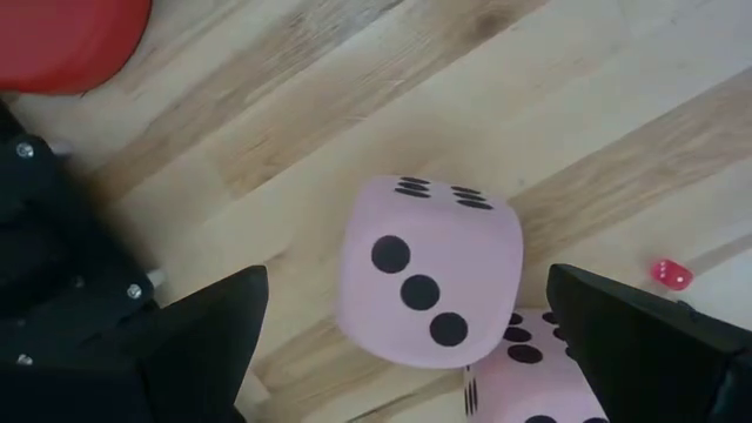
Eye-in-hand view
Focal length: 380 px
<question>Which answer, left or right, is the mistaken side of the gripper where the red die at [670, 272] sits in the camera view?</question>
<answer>left</answer>
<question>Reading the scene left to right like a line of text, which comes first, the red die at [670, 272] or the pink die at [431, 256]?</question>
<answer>the pink die</answer>
